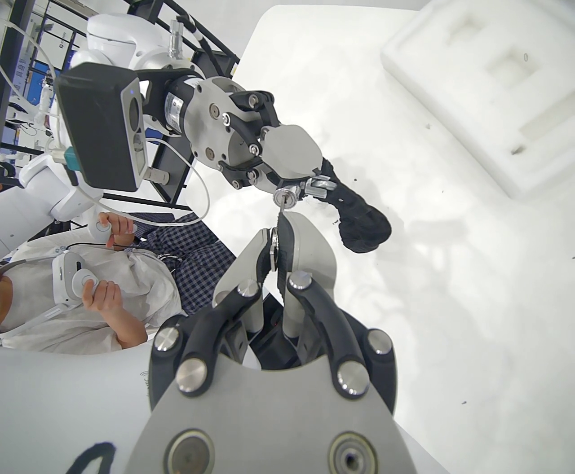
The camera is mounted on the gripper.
Input: Is the spot at (160, 183) less than 200 centimetres away from where the picture was taken?
Output: Yes.
Input: Tell me the distance from the viewpoint to the spot at (459, 84). Tell me briefly.
Output: Around 28.0 centimetres.
Input: farther from camera: the spot at (436, 439) or the spot at (189, 240)? Tell me briefly.
Output: The spot at (189, 240) lies farther out.
Input: Which sits in front relative to the camera, the spot at (134, 164) or the spot at (302, 282)? Tell me briefly.
Output: The spot at (302, 282) is closer to the camera.
Input: Depth estimate for the spot at (47, 293), please. Tell me briefly.
Output: Around 53.8 centimetres.
